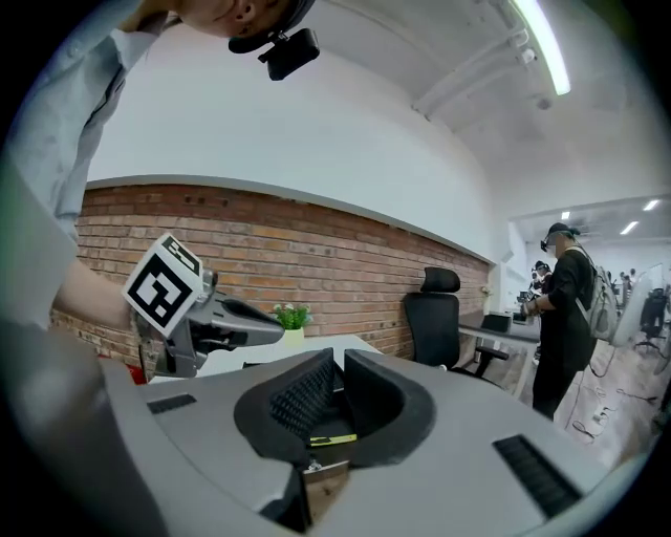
From the viewpoint, point x=456, y=281 is farther than point x=225, y=267 by approximately 38 centimeters.
The distance between the lens and point x=200, y=218 is 60 centimeters.
The depth of point x=447, y=183 is 123 centimeters.
Measured from the camera, point x=438, y=362 is 94 centimeters away.
